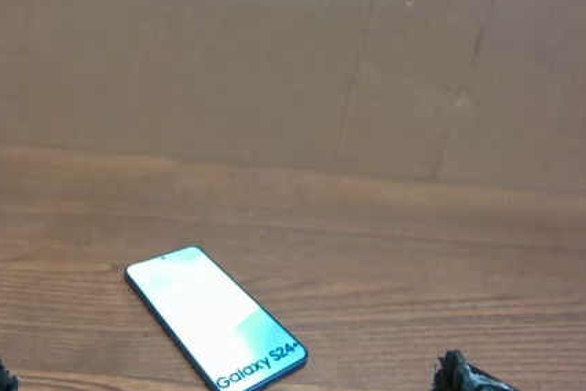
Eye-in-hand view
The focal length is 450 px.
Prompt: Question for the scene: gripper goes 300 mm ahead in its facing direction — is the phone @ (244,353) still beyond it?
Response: no

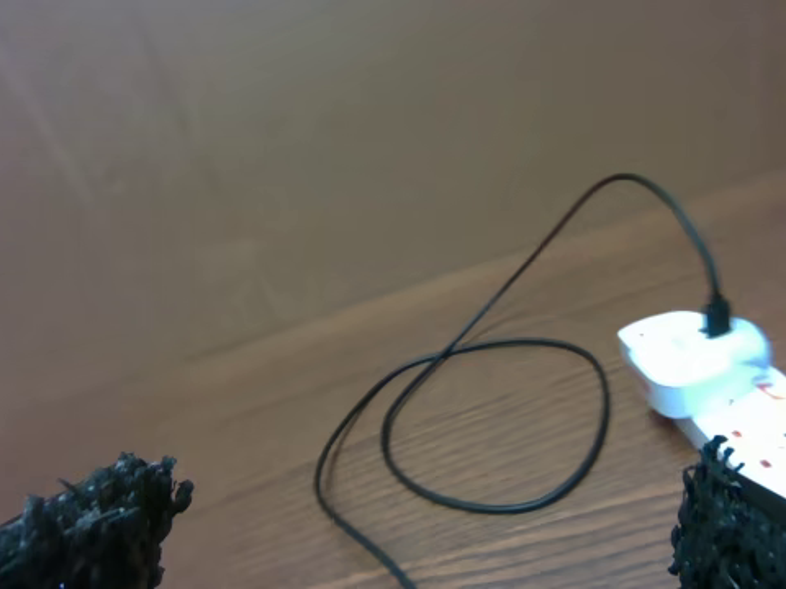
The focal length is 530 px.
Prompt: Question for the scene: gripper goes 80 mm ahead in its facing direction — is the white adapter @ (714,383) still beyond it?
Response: yes

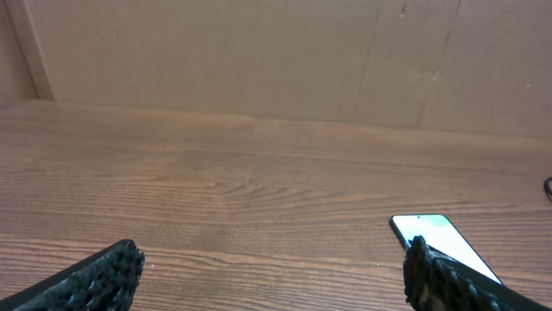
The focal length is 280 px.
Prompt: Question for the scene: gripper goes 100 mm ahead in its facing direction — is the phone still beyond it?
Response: yes

